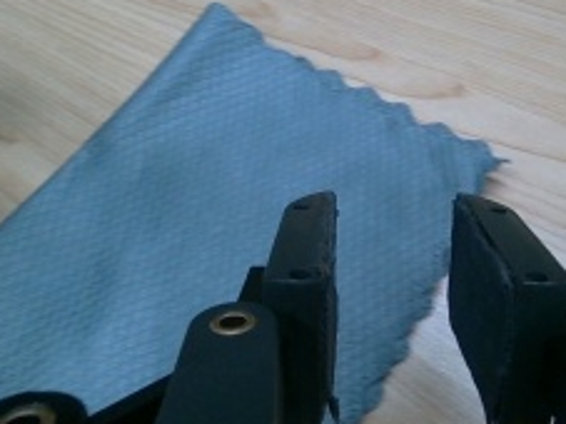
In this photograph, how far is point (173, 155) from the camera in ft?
0.590

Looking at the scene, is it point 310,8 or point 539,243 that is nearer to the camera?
point 539,243

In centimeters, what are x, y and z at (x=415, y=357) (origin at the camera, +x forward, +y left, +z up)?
(13.2, -3.3, -3.7)

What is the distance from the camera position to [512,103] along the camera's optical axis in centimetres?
16.7

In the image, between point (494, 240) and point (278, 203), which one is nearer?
point (494, 240)

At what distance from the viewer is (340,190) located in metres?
0.162

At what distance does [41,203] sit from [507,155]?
0.141 metres

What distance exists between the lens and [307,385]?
0.075 metres

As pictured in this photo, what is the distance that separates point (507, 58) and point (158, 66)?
121mm

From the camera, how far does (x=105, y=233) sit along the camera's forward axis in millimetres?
166

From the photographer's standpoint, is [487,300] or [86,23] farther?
[86,23]

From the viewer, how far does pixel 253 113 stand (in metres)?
0.183

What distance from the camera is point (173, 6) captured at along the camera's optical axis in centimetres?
22.2

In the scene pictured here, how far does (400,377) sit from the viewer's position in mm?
130

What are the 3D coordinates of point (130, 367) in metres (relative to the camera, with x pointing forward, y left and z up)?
(0.143, 0.038, -0.040)

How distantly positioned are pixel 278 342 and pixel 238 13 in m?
0.172

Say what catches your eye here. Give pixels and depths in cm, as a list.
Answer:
- zigzag hem [133, 260]: 16.0 cm

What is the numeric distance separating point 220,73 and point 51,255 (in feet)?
0.266
